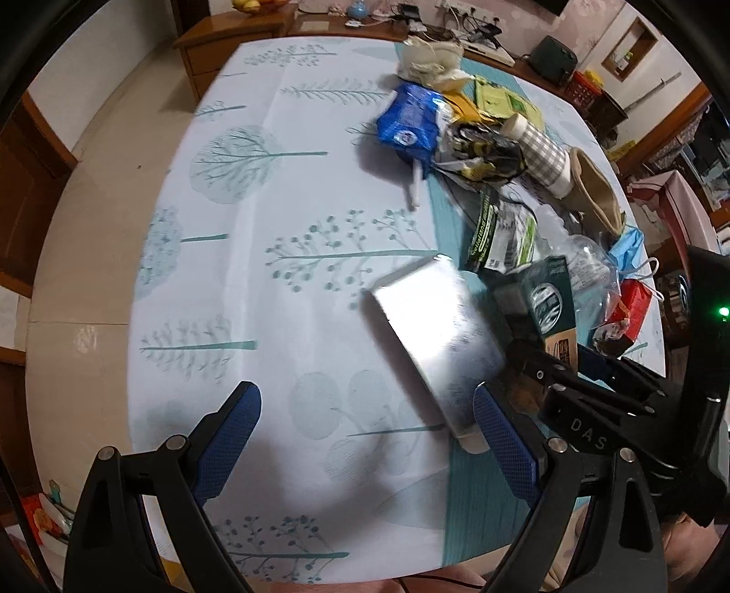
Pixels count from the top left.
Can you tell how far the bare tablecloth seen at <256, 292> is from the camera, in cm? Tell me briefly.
18.9 cm, roughly.

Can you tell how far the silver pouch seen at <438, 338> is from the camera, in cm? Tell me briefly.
18.5 cm, roughly.

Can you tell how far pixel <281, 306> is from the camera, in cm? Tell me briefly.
19.0 cm, roughly.

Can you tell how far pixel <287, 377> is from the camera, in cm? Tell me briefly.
17.9 cm, roughly.

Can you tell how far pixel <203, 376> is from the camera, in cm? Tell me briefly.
17.0 cm, roughly.

